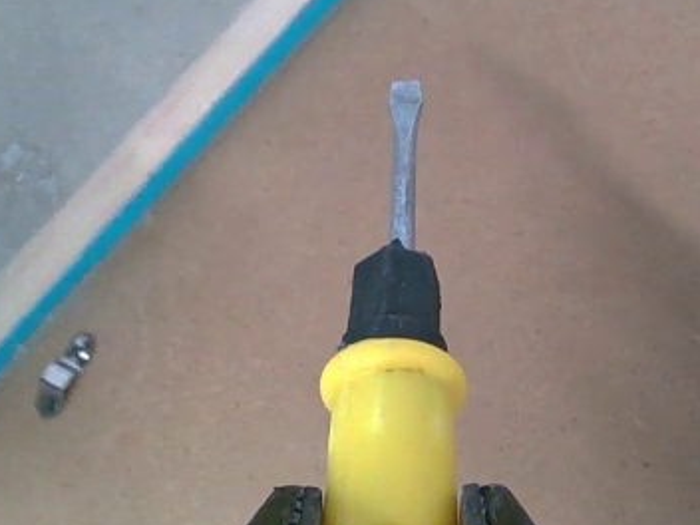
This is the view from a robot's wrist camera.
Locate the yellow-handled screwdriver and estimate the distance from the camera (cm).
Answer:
(x=390, y=386), 9.5 centimeters
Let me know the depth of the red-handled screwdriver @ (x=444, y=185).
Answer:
The camera can't see the red-handled screwdriver from here.
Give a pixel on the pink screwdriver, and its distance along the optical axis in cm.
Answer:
No pink screwdriver in view, so I can't say.
